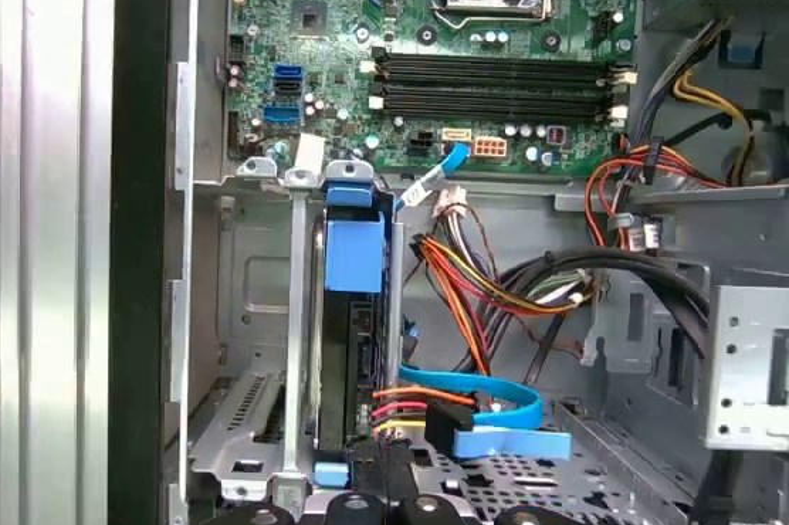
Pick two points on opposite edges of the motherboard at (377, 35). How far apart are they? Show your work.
Actual span ≈ 24.5 cm
Opposite edges: (230, 31), (632, 42)
Span in the image = √((632 - 230)² + (42 - 31)²) = 402 px
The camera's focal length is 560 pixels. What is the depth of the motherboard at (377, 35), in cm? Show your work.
Distance from the camera = focal length × actual span / span in the image = 560 × 24.5 / 402 = 34.1 cm
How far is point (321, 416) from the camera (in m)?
0.218
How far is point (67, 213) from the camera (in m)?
0.372
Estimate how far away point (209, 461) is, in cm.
22.4
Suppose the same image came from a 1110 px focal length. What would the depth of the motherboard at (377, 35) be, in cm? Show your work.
Distance from the camera = focal length × actual span / span in the image = 1110 × 24.5 / 402 = 67.6 cm
